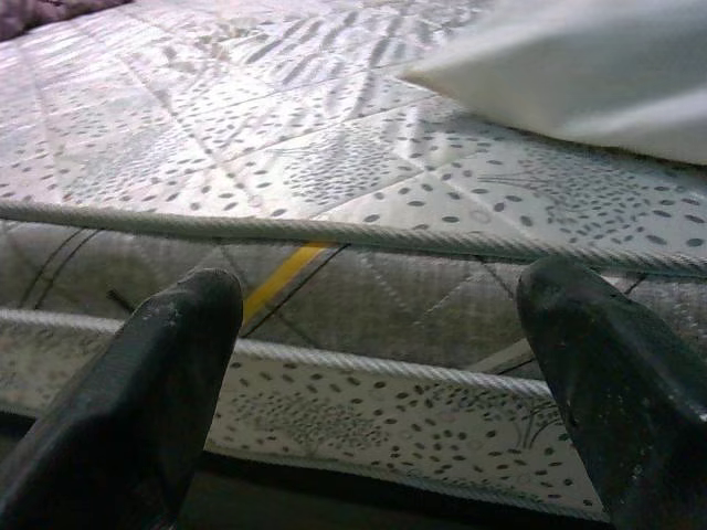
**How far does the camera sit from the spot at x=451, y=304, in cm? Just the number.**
22.2

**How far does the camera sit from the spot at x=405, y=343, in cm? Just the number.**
23.5

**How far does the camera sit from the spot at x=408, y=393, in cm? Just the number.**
25.4

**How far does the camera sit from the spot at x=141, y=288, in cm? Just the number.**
25.9

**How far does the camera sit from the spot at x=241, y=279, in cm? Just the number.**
24.2

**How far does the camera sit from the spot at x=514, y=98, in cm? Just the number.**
28.4

